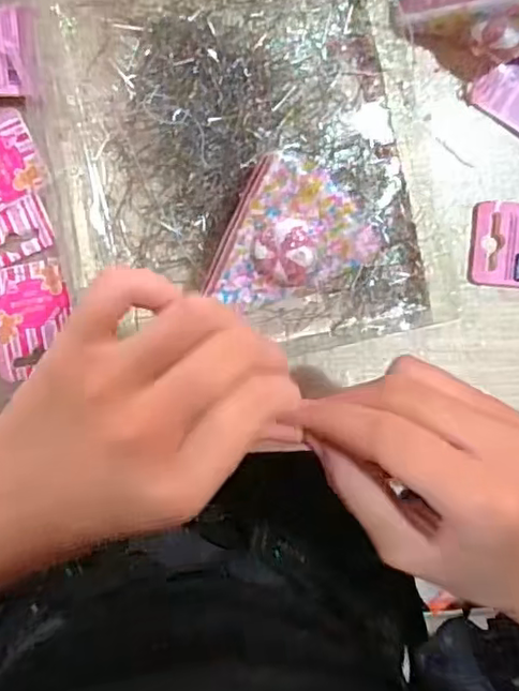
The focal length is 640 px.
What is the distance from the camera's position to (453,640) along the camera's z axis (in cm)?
30.2

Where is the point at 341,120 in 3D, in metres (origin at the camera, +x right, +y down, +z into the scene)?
(0.044, -0.120, 0.334)

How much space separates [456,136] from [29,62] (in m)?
0.227

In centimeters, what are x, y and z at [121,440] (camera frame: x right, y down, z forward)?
(-4.4, 3.0, 20.4)

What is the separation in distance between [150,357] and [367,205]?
176mm

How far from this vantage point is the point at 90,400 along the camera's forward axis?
20.9cm

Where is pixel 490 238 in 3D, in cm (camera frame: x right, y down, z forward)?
(12.4, -5.8, 34.7)

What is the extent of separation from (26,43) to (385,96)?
18.9 cm

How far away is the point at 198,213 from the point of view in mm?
332

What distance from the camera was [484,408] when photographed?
0.248 m

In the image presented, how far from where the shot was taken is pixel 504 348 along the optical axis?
0.359 meters

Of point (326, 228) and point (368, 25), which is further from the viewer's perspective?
point (368, 25)

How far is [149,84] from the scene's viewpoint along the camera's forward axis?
0.323m

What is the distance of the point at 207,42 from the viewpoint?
318mm

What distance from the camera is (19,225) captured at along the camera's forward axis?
1.040ft

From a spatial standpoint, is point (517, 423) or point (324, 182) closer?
point (517, 423)

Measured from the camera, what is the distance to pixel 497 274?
35.0 cm

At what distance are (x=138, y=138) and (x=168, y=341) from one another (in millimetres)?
162

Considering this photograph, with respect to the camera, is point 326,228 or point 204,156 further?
point 204,156

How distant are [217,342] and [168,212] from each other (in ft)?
0.470

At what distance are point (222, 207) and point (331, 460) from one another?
14.6 centimetres

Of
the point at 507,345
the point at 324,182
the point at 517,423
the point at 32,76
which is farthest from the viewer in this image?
the point at 507,345

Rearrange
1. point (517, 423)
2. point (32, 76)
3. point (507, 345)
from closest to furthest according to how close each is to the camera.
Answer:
point (517, 423) → point (32, 76) → point (507, 345)
